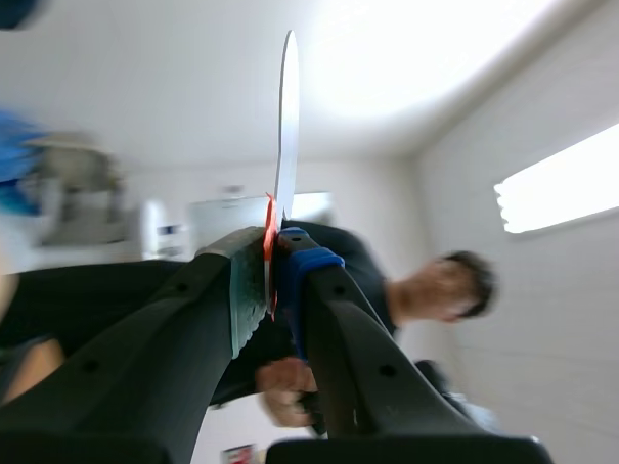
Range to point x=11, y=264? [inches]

70.5

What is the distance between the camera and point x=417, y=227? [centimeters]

262.5

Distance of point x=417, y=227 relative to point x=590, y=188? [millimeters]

1211

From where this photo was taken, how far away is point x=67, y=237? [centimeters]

230.8

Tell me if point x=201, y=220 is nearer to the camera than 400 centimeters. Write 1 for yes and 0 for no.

1

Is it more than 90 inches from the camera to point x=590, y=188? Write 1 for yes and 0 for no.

0

